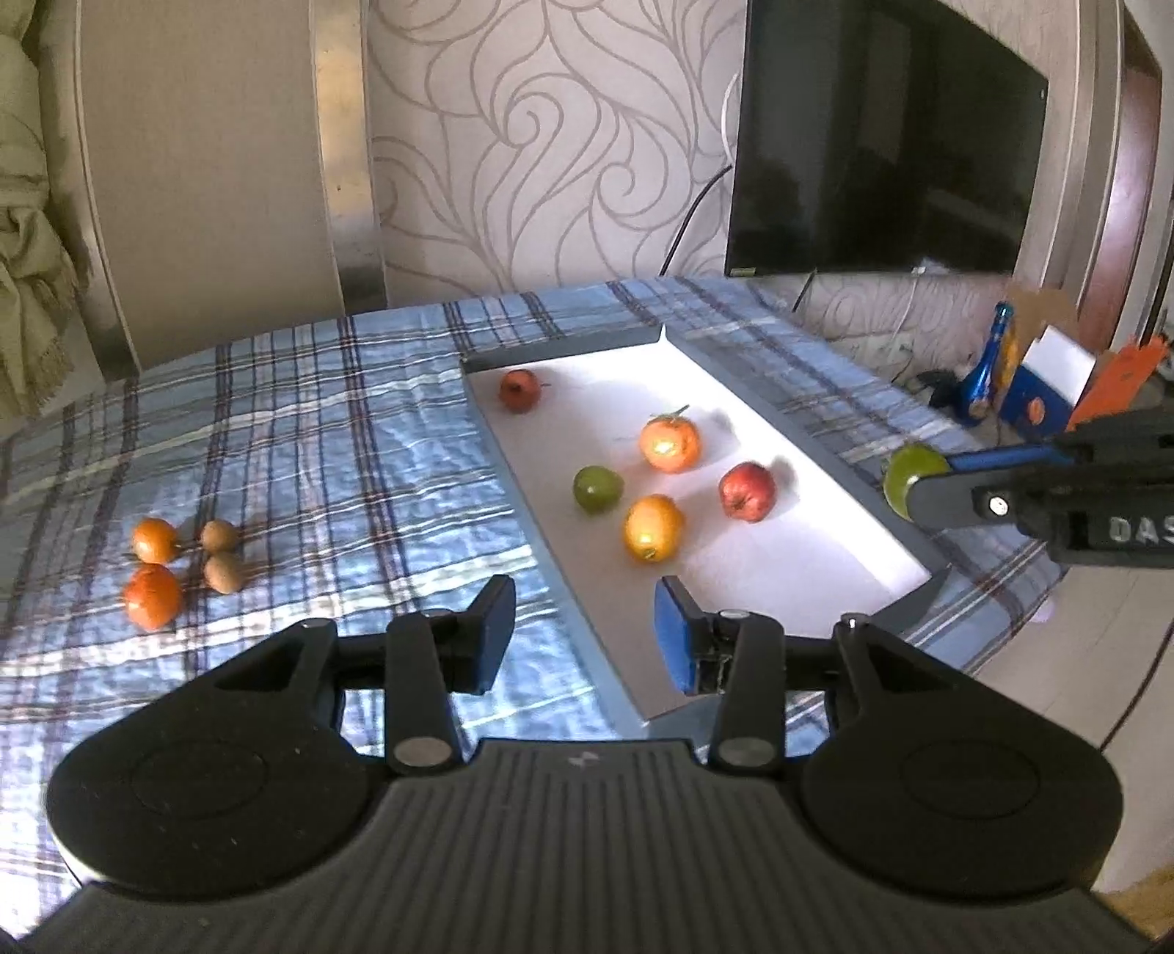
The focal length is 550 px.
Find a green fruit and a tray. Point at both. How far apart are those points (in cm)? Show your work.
Green fruit: pixel (596, 485), depth ≈ 30.8 cm
Tray: pixel (829, 551), depth ≈ 28.9 cm
Difference across the image ≈ 13.8 cm
Depth difference = 30.8 − 28.9 = 1.9 cm
Straight-line distance = √(difference across the image² + depth difference²) = √(13.8² + 1.9²) = 13.9 cm
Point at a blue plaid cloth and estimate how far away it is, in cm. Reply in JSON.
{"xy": [332, 439], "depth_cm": 38.5}
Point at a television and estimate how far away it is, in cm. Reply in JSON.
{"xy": [890, 130], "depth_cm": 65.9}
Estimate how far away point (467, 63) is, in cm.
51.0
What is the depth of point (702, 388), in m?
0.41
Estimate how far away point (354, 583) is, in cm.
27.9
